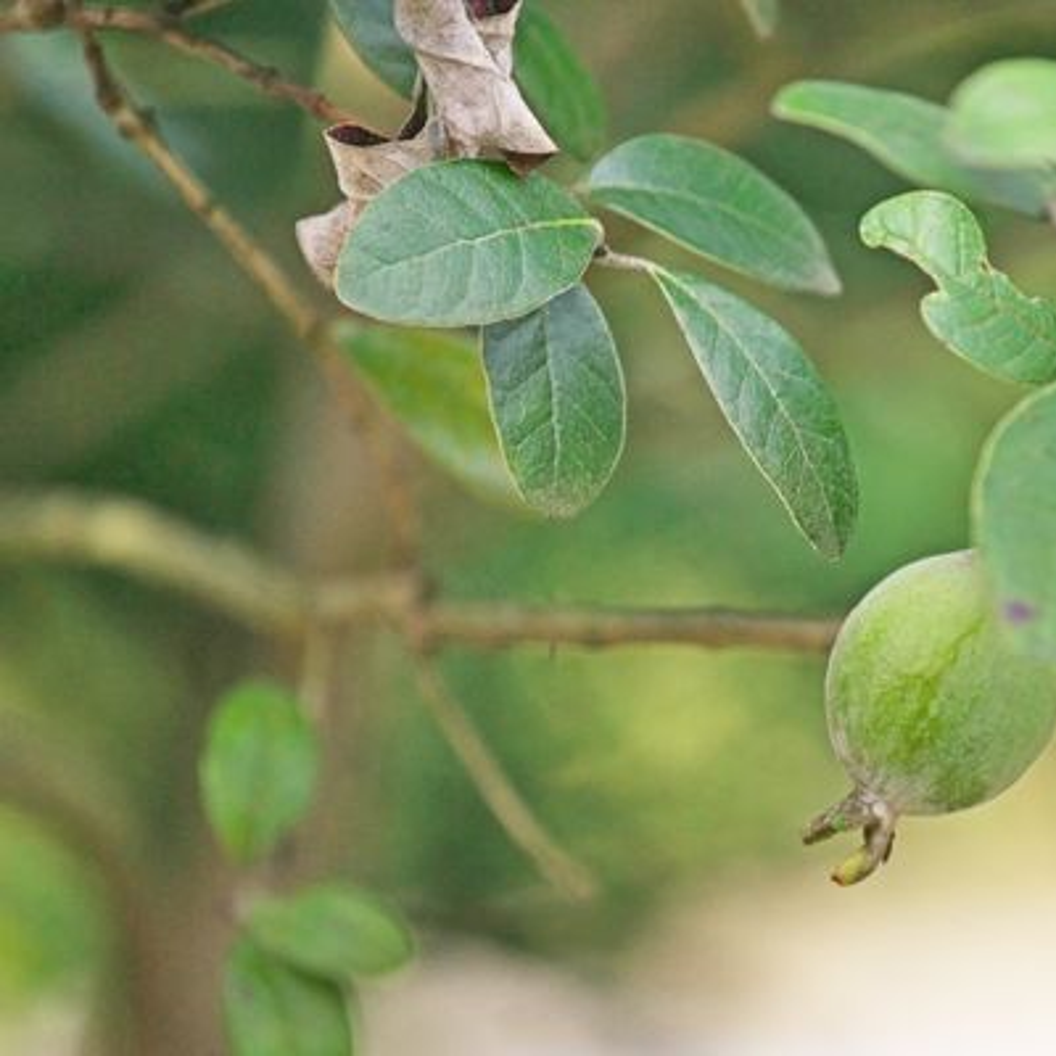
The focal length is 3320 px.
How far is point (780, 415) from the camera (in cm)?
54.3
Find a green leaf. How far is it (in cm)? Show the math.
Pixel: (772, 405)
Endpoints: (690, 275), (848, 534)
Size in the image = √((848 - 690)² + (534 - 275)²) = 303 px
Actual size ≈ 5.0 cm
Depth = focal length · actual size / size in the image = 3320 · 5.0 / 303 = 54.8 cm
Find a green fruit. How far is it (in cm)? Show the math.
Pixel: (927, 706)
Endpoints: (854, 883), (978, 561)
Size in the image = √((978 - 854)² + (883 - 561)²) = 345 px
Actual size ≈ 5.4 cm
Depth = focal length · actual size / size in the image = 3320 · 5.4 / 345 = 52.0 cm
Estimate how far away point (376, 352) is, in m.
0.700
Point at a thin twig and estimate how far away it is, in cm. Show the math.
Pixel: (265, 283)
Endpoints: (80, 30), (413, 553)
Size in the image = √((413 - 80)² + (553 - 30)²) = 620 px
Actual size ≈ 12.2 cm
Depth = focal length · actual size / size in the image = 3320 · 12.2 / 620 = 65.3 cm
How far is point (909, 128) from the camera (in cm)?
47.2
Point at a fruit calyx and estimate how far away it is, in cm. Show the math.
Pixel: (856, 819)
Endpoints: (846, 885), (867, 790)
Size in the image = √((867 - 846)² + (885 - 790)²) = 97 px
Actual size ≈ 1.6 cm
Depth = focal length · actual size / size in the image = 3320 · 1.6 / 97 = 54.8 cm
